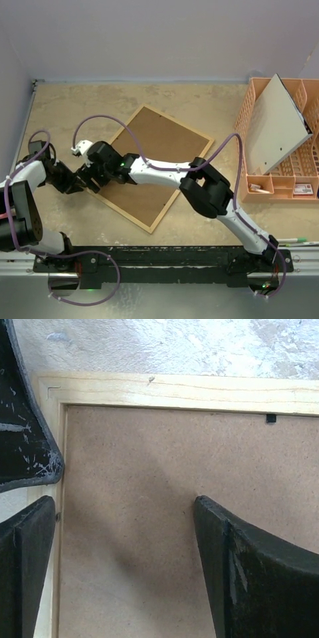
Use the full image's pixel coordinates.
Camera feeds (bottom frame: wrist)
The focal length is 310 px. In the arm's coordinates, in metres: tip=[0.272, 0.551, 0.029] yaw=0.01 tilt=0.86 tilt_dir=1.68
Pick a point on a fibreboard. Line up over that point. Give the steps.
Fibreboard: pixel (264, 479)
Spot straight below the gripper: (126, 499)
Error right in the picture ~ 0.066 m
Error up in the picture ~ 0.010 m
Picture right, in the arm's axes = (cos(yaw), sin(yaw)) = (cos(0.01), sin(0.01)) = (1.000, 0.010)
Picture up, in the arm's axes = (-sin(yaw), cos(yaw)) = (-0.010, 1.000)
Move = error right * picture right + error up * picture up = 0.066 * (1.000, 0.010) + 0.010 * (-0.010, 1.000) = (0.066, 0.011) m
Target = tip + move = (0.272, 0.551) + (0.066, 0.011) = (0.338, 0.562) m
Length of the move = sqrt(0.066**2 + 0.011**2) = 0.067 m
Already lined up (within 0.02 m)? 0.067 >= 0.02, so no
